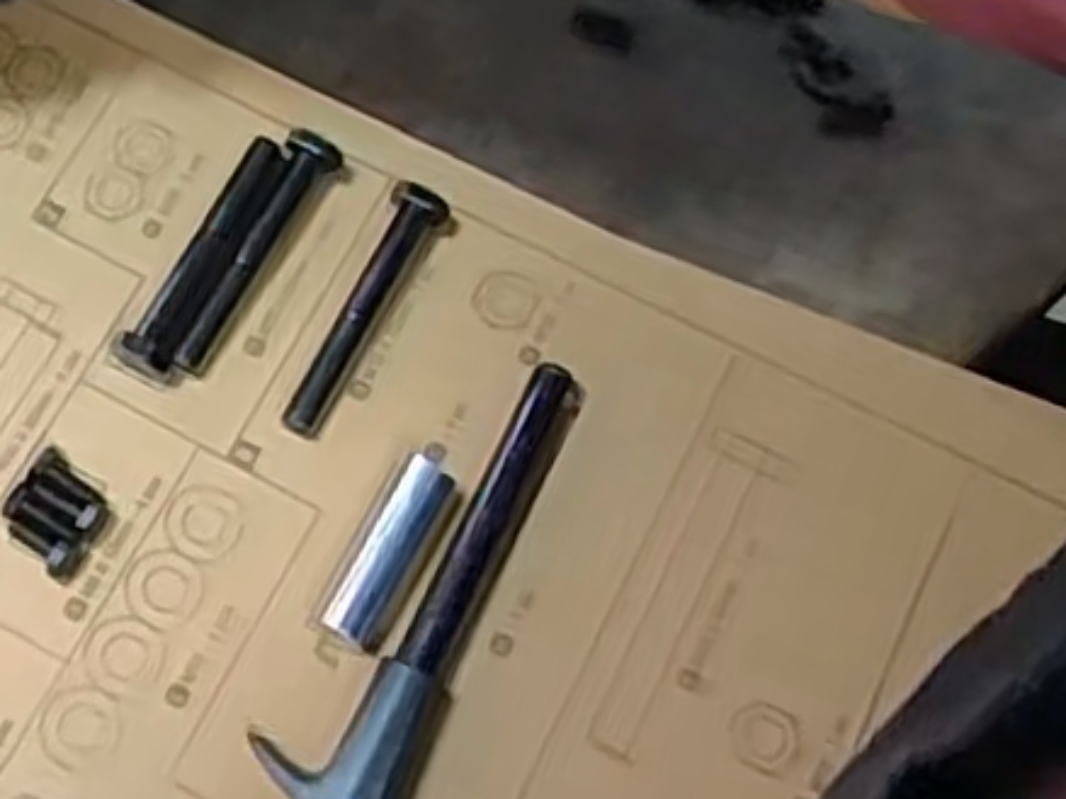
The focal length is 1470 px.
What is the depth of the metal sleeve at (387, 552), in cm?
37.6
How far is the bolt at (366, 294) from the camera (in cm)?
39.4
